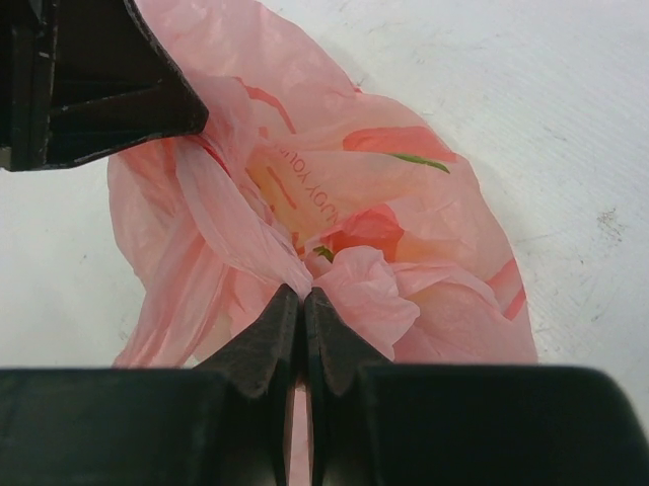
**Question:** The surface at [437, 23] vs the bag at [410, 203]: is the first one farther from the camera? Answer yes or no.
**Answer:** Yes

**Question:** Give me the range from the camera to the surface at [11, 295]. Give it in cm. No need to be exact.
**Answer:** 41

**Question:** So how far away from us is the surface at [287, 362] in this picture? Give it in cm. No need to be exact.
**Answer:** 8

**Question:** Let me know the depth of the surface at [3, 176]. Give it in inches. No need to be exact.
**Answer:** 18

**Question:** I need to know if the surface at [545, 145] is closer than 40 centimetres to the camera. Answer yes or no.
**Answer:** Yes

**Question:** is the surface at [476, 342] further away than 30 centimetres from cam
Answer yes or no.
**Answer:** No

